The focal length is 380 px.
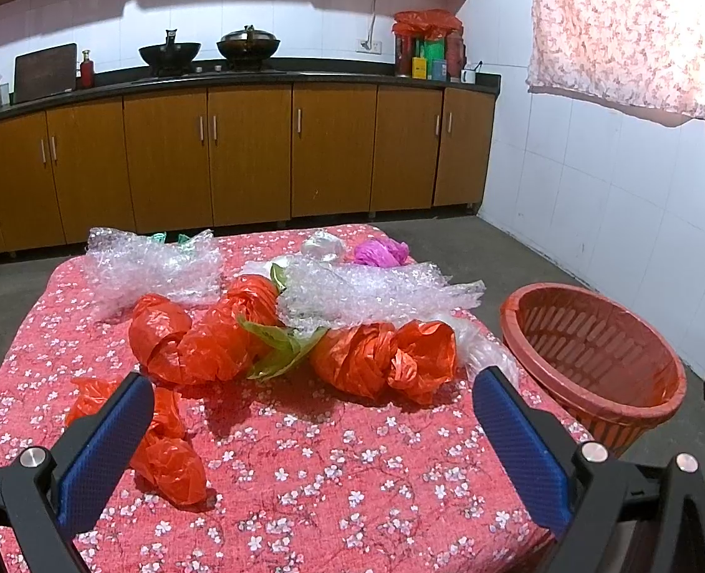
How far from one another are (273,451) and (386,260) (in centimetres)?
25.4

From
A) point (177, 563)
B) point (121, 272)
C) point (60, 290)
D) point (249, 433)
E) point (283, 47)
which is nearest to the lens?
point (177, 563)

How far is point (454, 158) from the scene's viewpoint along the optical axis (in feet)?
6.524

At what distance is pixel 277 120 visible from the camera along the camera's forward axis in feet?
5.161

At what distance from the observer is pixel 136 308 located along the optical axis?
32.1 centimetres

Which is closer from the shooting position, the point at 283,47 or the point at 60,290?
the point at 60,290

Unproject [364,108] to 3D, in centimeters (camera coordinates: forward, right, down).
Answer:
(168.2, 6.9, -83.9)

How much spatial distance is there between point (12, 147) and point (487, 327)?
2114mm

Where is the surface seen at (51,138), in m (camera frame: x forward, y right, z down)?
(1.195, -1.296, -0.631)

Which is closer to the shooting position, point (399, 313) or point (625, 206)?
point (399, 313)

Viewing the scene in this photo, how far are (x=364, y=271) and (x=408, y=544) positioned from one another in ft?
0.806

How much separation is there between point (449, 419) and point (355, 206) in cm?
171.5

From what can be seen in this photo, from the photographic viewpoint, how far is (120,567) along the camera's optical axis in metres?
0.158

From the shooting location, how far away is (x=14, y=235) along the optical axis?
51.29 inches

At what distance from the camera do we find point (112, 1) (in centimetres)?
134.3

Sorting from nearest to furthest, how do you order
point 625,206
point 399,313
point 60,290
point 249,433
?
point 249,433, point 399,313, point 60,290, point 625,206

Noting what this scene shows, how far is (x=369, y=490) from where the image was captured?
0.242m

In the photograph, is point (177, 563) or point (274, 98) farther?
point (274, 98)

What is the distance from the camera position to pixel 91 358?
321 mm

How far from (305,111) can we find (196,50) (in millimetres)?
634

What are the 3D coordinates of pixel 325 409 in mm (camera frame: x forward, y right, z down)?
(310, -21, 103)

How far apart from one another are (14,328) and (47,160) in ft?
2.516

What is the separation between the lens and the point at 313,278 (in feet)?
1.108
